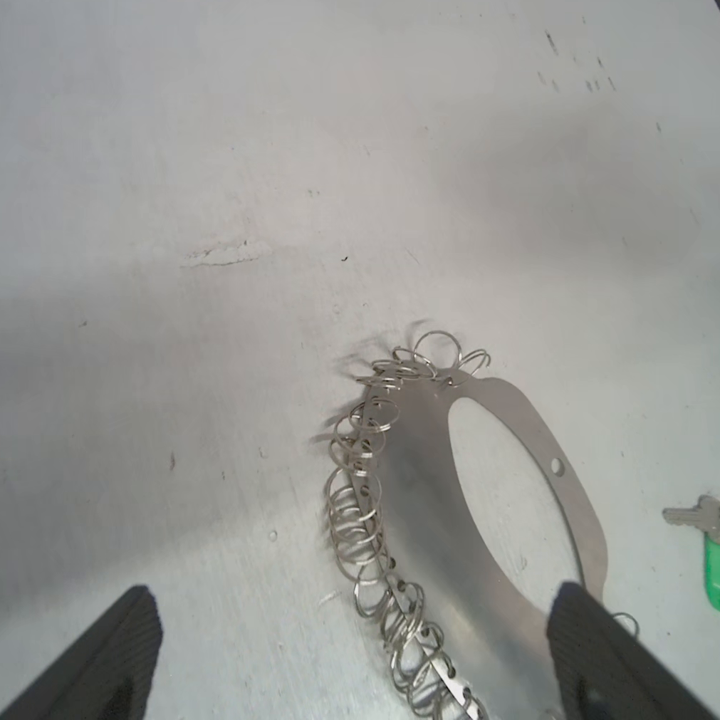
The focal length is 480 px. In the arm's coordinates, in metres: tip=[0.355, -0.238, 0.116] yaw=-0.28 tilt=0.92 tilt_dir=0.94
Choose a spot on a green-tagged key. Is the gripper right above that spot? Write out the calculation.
Green-tagged key: pixel (706, 516)
Going straight down, the gripper lands at: (228, 564)
Error right in the picture ~ 0.282 m
Error up in the picture ~ 0.017 m
Picture right, in the arm's axes = (cos(yaw), sin(yaw)) = (cos(-0.28), sin(-0.28)) = (0.961, -0.276)
Picture up, in the arm's axes = (-sin(yaw), cos(yaw)) = (0.276, 0.961)
Move = error right * picture right + error up * picture up = 0.282 * (0.961, -0.276) + 0.017 * (0.276, 0.961) = (0.276, -0.061) m
Target = tip + move = (0.355, -0.238) + (0.276, -0.061) = (0.631, -0.299) m
Length of the move = sqrt(0.276**2 + (-0.061)**2) = 0.283 m
Lined up (within 0.02 m)? 0.283 >= 0.02, so no
